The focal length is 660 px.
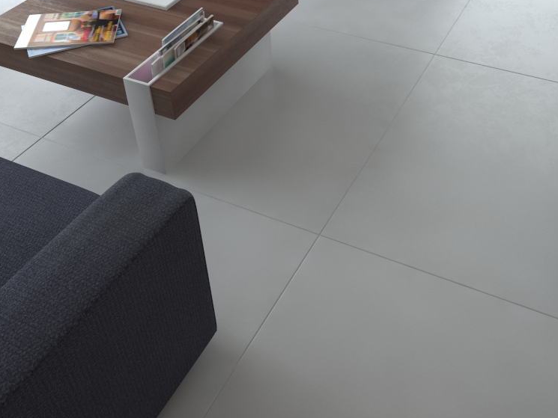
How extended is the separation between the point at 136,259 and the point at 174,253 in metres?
0.12

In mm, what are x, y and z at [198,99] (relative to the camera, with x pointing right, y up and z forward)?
(-265, 360, 2151)

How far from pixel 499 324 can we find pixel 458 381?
7.9 inches

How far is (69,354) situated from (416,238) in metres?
1.06

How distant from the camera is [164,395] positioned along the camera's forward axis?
4.97 ft

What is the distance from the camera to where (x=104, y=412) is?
4.28ft

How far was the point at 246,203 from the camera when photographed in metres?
2.02

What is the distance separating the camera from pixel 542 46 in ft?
8.46

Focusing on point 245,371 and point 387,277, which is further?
point 387,277

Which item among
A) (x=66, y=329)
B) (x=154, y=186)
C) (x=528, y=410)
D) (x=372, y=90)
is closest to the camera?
(x=66, y=329)

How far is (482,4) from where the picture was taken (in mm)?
2853

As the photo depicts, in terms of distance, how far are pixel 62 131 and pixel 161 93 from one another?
596mm

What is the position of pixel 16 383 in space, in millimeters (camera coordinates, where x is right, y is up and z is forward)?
(-396, -261, 1055)

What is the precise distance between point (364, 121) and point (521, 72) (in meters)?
0.69

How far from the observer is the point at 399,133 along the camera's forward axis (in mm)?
2227

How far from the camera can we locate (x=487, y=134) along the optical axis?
2.20m

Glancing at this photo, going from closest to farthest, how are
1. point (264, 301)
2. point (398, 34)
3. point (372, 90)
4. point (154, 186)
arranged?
1. point (154, 186)
2. point (264, 301)
3. point (372, 90)
4. point (398, 34)

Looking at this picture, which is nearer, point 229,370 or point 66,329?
point 66,329

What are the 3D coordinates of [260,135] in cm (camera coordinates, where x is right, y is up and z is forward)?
(-6, 25, 225)

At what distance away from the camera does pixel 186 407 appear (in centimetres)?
157

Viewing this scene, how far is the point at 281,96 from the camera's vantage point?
2.41m

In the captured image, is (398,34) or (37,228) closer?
(37,228)

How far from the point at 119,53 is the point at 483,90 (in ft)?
4.26
